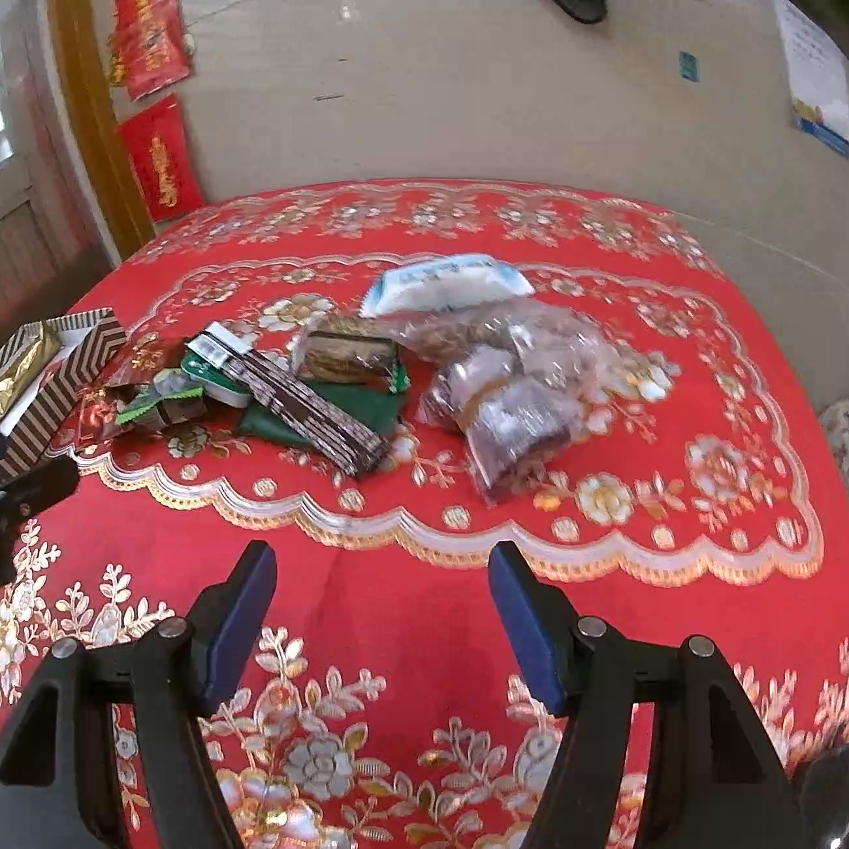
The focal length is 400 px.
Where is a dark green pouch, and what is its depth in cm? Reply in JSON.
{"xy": [373, 408], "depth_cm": 21.2}
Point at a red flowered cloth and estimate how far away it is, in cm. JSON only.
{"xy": [384, 718], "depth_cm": 12.5}
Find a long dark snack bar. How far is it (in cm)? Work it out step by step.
Position in the image: (340, 437)
Endpoints: (275, 414), (300, 382)
Size in the image = sqrt((300 - 275)**2 + (414 - 382)**2) = 41 px
Actual size ~ 2.1 cm
Distance from the camera = focal length * actual size / size in the image = 400 * 2.1 / 41 = 20.5 cm
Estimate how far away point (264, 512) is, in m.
0.189
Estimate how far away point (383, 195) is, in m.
0.479
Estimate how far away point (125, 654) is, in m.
0.065
